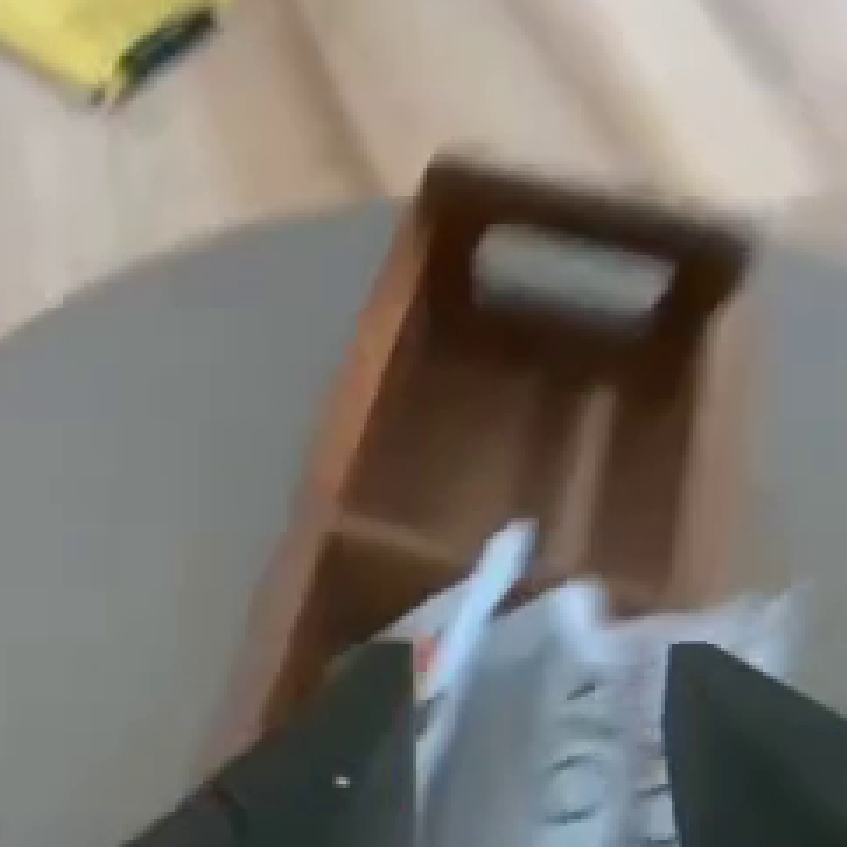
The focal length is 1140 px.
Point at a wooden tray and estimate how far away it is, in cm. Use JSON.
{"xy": [537, 397], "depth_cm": 27.0}
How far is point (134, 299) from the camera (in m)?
0.29
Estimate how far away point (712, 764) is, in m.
0.09
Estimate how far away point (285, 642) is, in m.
0.19
